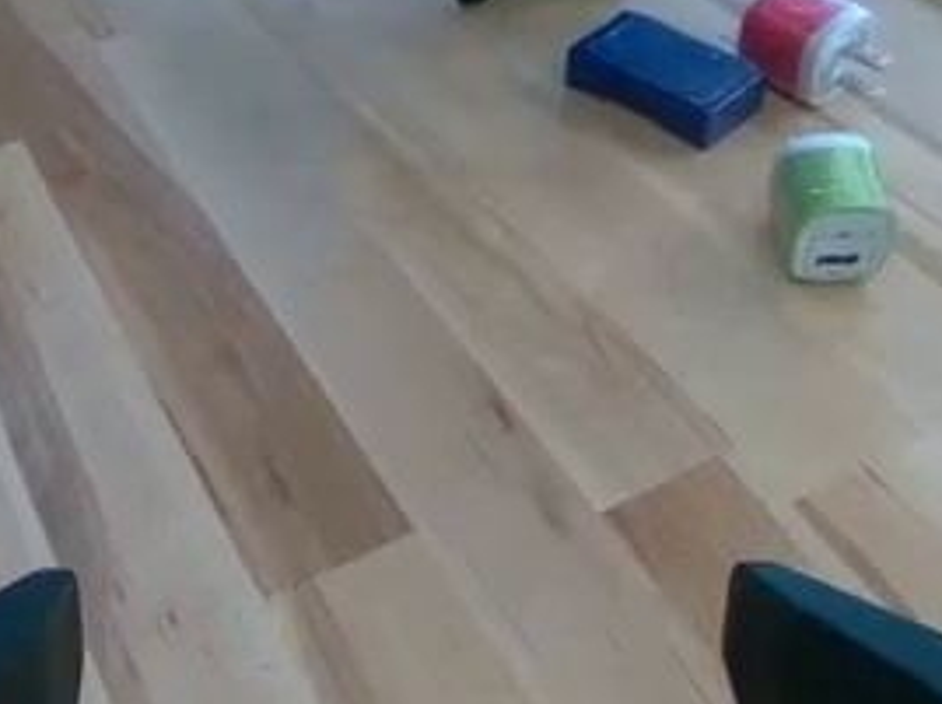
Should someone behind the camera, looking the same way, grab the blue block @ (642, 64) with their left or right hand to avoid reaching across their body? right
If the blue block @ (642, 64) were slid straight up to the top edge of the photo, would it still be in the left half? no
